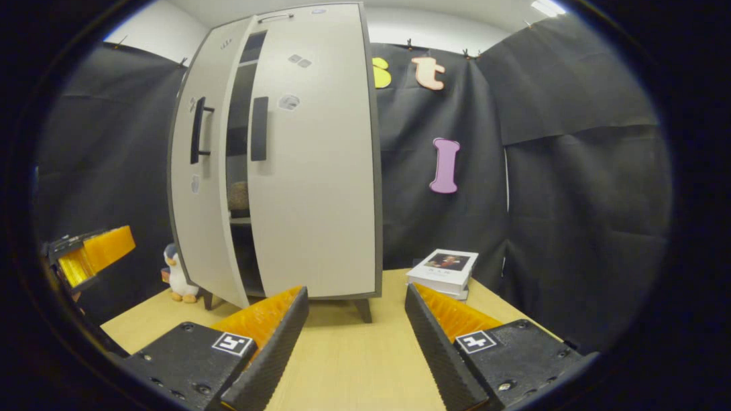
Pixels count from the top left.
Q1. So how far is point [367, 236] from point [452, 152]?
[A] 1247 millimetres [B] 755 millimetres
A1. [B] 755 millimetres

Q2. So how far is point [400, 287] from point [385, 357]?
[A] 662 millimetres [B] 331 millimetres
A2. [B] 331 millimetres

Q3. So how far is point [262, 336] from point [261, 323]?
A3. 14 millimetres.

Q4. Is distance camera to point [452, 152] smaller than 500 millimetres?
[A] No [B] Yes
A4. [A] No

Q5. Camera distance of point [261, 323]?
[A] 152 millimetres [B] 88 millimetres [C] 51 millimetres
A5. [B] 88 millimetres

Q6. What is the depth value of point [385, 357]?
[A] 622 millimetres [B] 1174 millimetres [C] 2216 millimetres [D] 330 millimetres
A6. [D] 330 millimetres

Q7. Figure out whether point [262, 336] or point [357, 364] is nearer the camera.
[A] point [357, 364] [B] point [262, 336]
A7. [B] point [262, 336]

